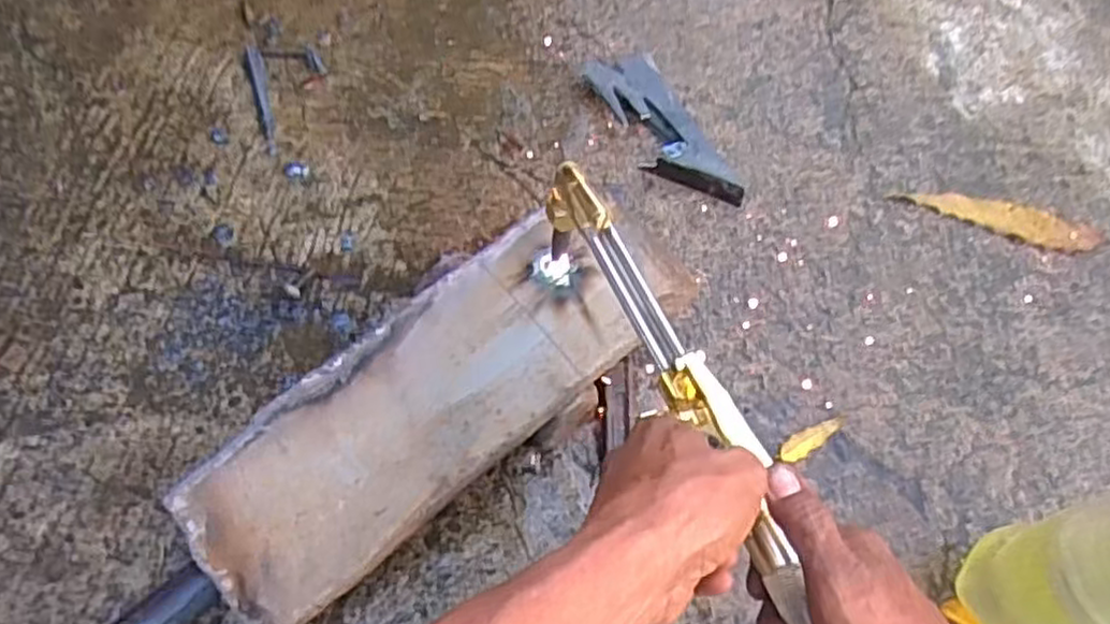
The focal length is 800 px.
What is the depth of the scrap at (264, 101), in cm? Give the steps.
Opposite edges: (272, 49), (272, 154)
Real size ≈ 9.3 cm
Apparent size = 154 - 49 = 105 px
Distance from the camera = focal length * real size / apparent size = 800 * 9.3 / 105 = 70.9 cm
